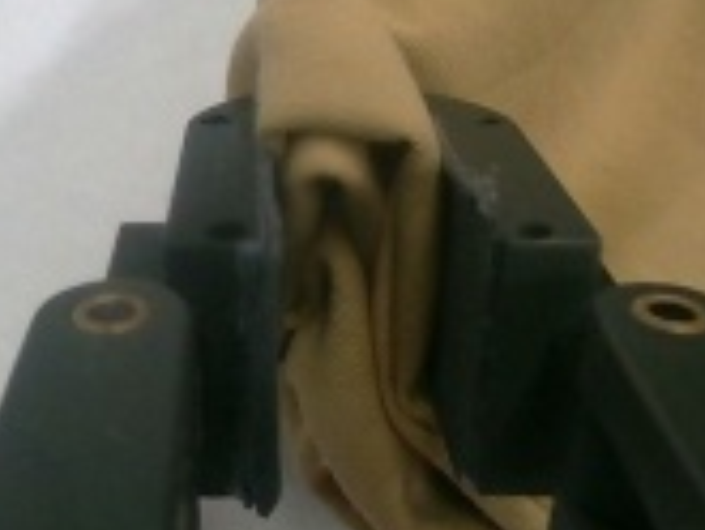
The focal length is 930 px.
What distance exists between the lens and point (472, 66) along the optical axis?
120 mm

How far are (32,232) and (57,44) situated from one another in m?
0.03

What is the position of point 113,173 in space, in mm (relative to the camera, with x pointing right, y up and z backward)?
(-34, 13, -129)

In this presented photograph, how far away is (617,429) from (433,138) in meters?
0.04

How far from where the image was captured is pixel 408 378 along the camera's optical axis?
0.10 m

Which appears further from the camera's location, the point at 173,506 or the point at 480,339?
the point at 480,339

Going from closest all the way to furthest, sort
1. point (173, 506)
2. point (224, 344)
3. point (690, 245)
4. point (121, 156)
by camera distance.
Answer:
point (173, 506), point (224, 344), point (121, 156), point (690, 245)

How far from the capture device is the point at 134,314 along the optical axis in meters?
0.08

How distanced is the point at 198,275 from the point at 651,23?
115 millimetres

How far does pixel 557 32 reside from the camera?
13.8 centimetres

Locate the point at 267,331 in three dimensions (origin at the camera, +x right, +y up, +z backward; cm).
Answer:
(-0.8, -0.6, -8.3)

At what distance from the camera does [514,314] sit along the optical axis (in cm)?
8.2

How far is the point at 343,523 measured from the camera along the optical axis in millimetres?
121

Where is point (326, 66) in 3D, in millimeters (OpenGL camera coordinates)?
(-3, 21, -98)

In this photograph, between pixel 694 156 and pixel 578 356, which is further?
pixel 694 156

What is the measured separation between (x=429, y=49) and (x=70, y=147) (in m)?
0.05

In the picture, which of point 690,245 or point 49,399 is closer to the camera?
point 49,399

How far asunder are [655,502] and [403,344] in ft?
0.12

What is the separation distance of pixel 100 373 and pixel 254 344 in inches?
0.74

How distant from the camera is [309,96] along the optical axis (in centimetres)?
9.6

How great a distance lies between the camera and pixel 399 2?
0.11 metres

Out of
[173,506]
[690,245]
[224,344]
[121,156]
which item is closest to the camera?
[173,506]

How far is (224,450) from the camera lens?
8.6cm
